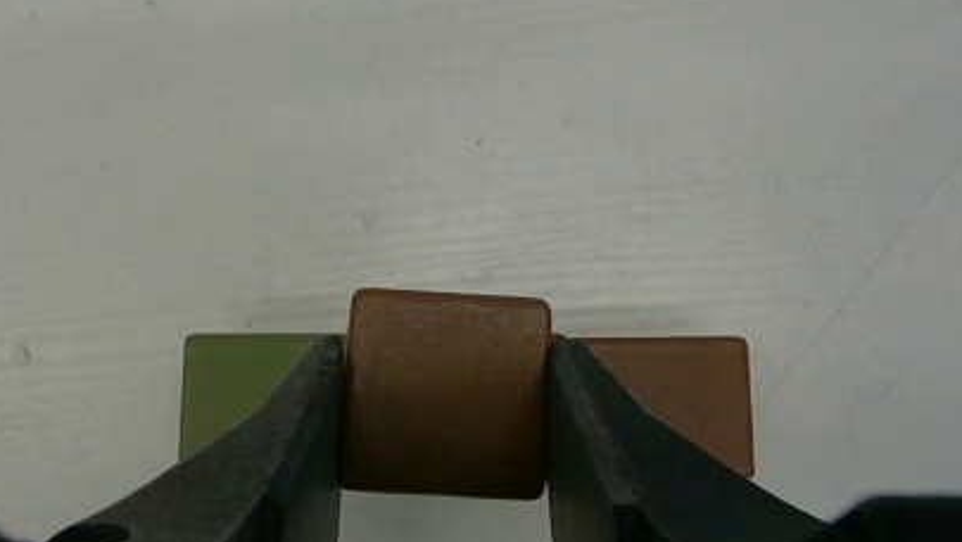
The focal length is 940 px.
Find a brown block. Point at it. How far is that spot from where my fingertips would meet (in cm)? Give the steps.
Where the fingertips would meet: pixel (452, 341), depth ≈ 14.9 cm
Brown block: pixel (445, 367), depth ≈ 13.3 cm
Forward = object depth - fingertip depth = 13.3 - 14.9 = -1.6 cm
Right of the fingertips ≈ -0.1 cm
Down from the fingertips ≈ 0.2 cm
Total distance = √(forward² + right² + down²) = √((-1.6)² + (-0.1)² + 0.2²) = 1.6 cm
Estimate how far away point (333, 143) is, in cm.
22.9
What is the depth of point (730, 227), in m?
0.227
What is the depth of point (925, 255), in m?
0.226
